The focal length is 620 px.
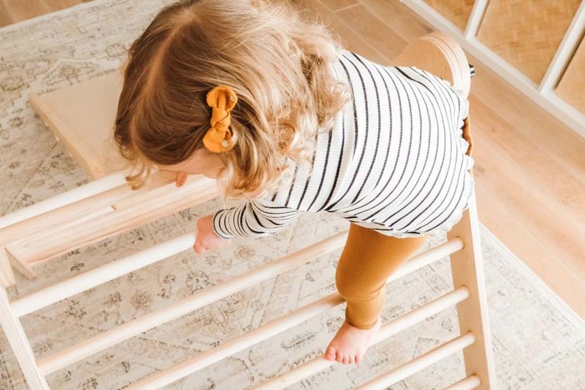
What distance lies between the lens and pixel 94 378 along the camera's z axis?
4.63 feet

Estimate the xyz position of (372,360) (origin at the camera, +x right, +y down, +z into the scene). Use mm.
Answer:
(190, 395, 1492)

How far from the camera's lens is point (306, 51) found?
81cm

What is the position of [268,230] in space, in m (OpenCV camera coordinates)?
(-0.04, 0.06, 0.99)

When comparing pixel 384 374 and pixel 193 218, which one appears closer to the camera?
pixel 384 374

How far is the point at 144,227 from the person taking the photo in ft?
5.57

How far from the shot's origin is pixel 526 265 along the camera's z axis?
1.70 metres

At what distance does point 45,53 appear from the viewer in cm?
215

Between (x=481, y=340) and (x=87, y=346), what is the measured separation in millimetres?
753

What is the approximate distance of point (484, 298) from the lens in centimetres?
119

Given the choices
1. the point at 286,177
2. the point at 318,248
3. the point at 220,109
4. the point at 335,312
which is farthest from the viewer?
the point at 335,312

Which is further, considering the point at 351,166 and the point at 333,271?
the point at 333,271

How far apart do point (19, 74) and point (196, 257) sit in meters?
0.98

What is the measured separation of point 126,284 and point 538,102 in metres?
1.45

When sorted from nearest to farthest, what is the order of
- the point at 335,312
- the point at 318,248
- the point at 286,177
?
the point at 286,177 < the point at 318,248 < the point at 335,312

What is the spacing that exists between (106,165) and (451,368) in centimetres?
95

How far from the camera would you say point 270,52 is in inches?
29.6

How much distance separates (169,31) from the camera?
0.74 m

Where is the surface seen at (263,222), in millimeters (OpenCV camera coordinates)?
(-44, 42, 956)

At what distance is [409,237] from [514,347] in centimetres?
70

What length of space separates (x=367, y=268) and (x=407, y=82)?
0.31 metres

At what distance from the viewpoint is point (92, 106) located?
1.71 meters

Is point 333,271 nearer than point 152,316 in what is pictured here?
No
